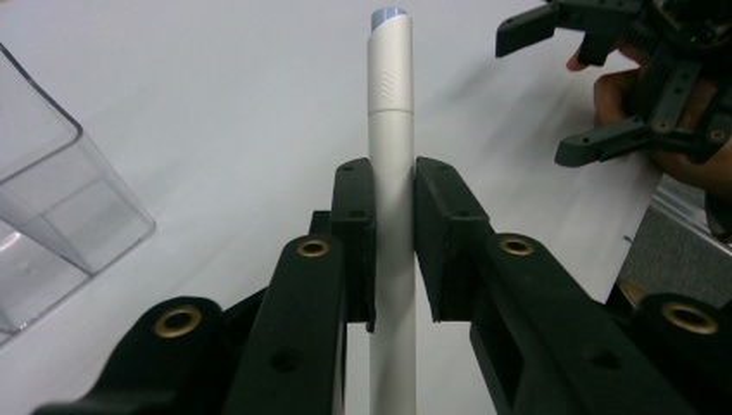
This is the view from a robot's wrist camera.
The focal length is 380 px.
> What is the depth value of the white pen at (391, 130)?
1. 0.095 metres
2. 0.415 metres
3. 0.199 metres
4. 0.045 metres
1
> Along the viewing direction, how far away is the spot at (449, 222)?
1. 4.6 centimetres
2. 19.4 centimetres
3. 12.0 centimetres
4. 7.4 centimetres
4
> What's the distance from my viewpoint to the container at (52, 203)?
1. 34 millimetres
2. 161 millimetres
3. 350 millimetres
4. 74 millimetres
2
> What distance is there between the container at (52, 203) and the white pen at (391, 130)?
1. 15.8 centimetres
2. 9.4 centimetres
1
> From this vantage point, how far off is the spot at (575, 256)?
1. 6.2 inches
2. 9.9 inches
2
